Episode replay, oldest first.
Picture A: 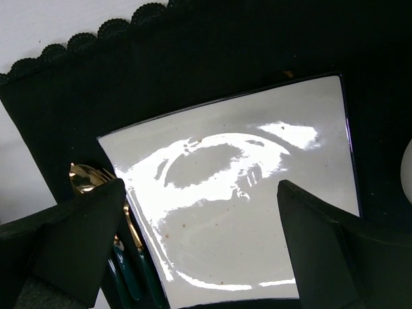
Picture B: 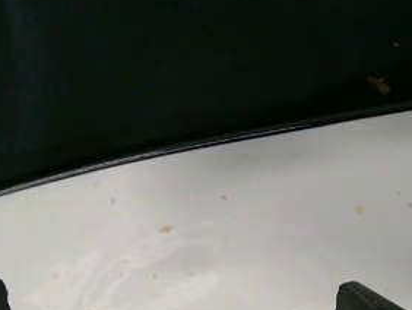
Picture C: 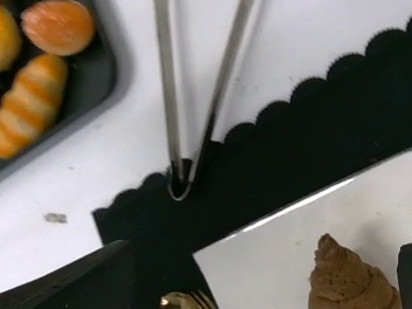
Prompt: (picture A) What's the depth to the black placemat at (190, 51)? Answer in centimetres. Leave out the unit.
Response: 22.5

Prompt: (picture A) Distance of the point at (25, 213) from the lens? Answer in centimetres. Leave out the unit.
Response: 34.0

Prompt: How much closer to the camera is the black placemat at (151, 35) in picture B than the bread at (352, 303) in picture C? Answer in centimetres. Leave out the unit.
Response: 8.4

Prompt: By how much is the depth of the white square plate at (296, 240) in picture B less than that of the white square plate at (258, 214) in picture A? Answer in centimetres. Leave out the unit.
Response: 3.9

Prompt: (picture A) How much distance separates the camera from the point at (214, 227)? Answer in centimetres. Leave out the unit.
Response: 26.9

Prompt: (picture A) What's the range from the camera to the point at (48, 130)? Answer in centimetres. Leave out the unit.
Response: 28.3

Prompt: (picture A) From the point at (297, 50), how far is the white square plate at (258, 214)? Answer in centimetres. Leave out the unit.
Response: 14.8

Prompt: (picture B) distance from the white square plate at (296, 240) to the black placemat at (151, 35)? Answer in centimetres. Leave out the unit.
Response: 9.2

